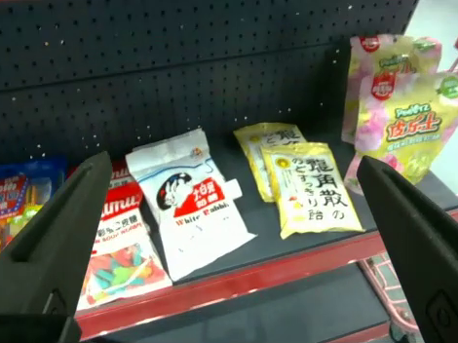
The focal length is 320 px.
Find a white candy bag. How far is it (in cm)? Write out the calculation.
Location: (175, 172)
Edges: (157, 143), (214, 260)
Size in the image = √((214 − 157)² + (260 − 143)²) = 130 px
Real size ≈ 21.3 cm
Distance = focal length × real size / size in the image = 320 × 21.3 / 130 = 52.4 cm
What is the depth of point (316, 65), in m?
0.601
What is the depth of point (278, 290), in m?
0.846
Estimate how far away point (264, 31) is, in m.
0.527
